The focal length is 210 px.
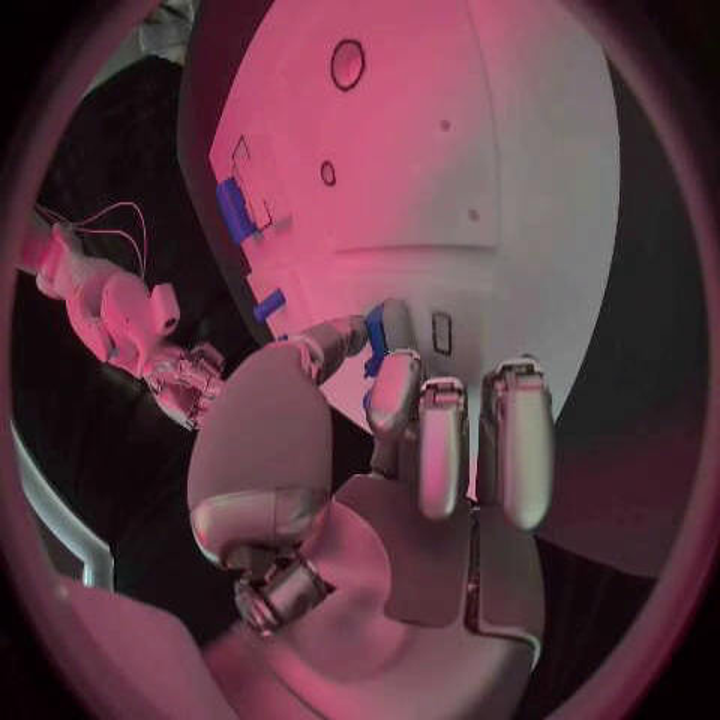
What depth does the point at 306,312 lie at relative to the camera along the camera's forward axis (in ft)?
0.70

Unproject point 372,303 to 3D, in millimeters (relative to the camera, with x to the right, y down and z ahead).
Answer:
(7, -32, 143)

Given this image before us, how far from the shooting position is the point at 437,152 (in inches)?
2.59

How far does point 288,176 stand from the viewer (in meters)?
0.13

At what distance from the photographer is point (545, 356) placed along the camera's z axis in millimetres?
78

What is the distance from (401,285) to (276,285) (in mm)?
177

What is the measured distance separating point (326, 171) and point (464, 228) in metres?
0.09

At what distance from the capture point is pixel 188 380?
0.21 meters

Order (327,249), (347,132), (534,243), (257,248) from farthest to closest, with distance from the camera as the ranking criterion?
(257,248)
(327,249)
(347,132)
(534,243)

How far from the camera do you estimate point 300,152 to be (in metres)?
0.11

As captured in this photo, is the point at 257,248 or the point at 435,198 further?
the point at 257,248

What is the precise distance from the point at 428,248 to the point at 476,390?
75mm

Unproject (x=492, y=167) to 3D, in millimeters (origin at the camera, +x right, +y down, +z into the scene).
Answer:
(51, -61, 56)

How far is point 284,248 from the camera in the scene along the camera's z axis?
0.602 ft

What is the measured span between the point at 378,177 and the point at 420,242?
0.04m

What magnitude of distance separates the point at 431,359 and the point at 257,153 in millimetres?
200

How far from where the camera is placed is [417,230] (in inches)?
3.62

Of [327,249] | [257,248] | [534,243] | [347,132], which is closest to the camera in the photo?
[534,243]

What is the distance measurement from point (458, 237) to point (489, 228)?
1.5 cm

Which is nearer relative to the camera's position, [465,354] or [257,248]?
[465,354]

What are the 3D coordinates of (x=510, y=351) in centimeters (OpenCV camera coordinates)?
(7.8, -0.4, 9.1)

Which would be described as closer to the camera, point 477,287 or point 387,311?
point 477,287

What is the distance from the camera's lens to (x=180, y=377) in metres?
0.21
